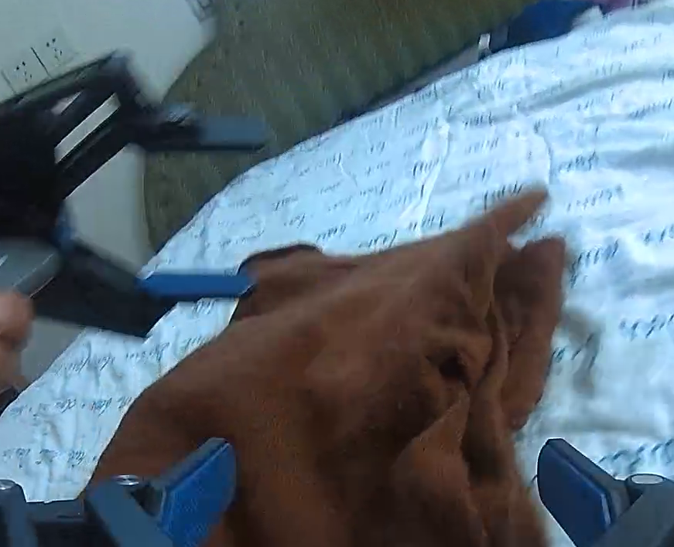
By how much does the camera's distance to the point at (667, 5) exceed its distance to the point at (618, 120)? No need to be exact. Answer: 5 inches
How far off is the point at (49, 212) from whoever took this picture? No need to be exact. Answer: 9 inches
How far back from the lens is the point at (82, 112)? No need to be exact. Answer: 8 inches
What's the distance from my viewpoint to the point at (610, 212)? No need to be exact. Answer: 12 inches
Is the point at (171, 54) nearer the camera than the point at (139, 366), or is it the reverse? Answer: the point at (139, 366)
